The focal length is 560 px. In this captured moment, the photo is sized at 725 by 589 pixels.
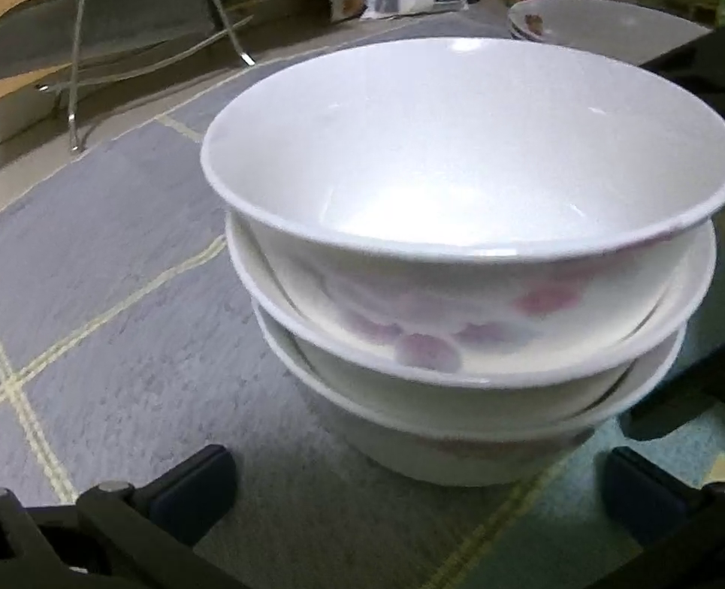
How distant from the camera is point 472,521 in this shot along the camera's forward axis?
0.135 metres

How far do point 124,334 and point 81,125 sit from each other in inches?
9.65

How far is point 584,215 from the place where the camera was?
0.140m

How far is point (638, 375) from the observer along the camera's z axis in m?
0.099

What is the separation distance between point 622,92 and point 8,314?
0.245 metres

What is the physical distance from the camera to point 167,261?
22.5 centimetres

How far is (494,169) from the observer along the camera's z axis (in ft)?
0.498

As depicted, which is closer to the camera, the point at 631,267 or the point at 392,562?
the point at 631,267

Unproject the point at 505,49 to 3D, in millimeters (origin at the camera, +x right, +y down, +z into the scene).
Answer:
(39, -70, 145)

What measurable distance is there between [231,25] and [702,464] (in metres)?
0.384

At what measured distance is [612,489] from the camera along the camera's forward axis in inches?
5.01

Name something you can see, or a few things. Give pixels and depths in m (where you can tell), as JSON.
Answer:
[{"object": "wire rack", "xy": [149, 11]}, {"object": "grey checked mat", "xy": [51, 282], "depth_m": 0.223}]

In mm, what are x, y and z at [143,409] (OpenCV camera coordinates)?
(-71, 36, 168)

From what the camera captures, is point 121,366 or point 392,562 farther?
point 121,366

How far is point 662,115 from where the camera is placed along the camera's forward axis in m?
0.118

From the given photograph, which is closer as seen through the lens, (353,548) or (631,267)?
(631,267)

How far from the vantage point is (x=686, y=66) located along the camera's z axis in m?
0.182

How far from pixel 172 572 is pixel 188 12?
371 mm
